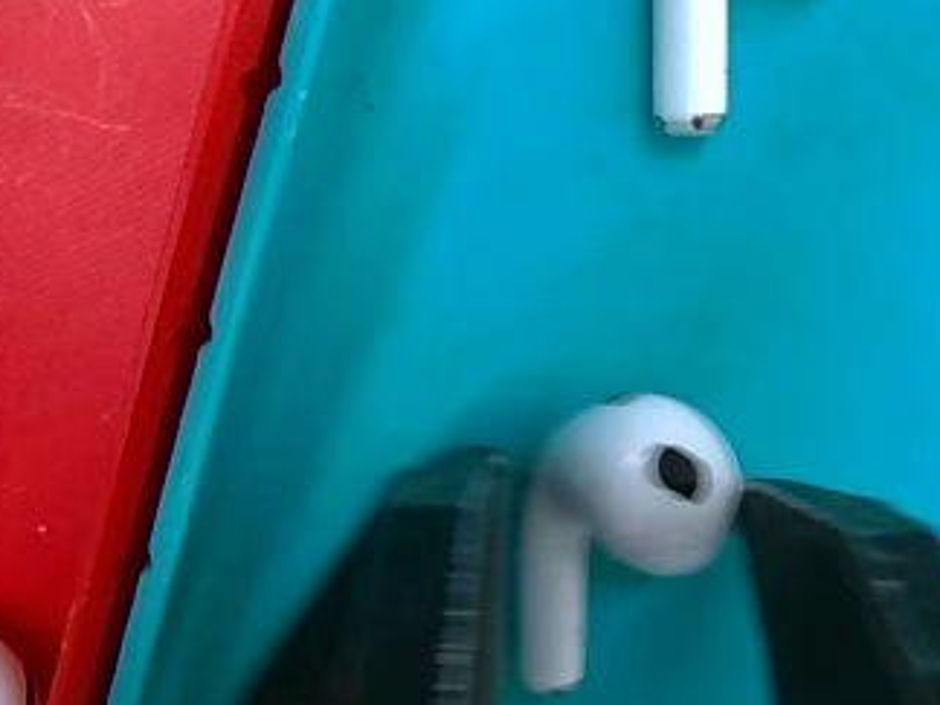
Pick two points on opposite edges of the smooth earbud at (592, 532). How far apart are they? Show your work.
Actual size: about 2.2 cm
Endpoints: (521, 598), (712, 424)
Size in pixels = sqrt((712 - 521)^2 + (598 - 424)^2) = 258 px
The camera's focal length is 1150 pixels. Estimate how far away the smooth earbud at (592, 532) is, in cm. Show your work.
Distance = focal length * actual size / size in pixels = 1150 * 2.2 / 258 = 9.8 cm
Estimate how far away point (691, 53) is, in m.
0.095
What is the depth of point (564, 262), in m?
0.102
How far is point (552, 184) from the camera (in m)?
0.100
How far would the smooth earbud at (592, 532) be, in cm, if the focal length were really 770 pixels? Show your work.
Distance = focal length * actual size / size in pixels = 770 * 2.2 / 258 = 6.6 cm
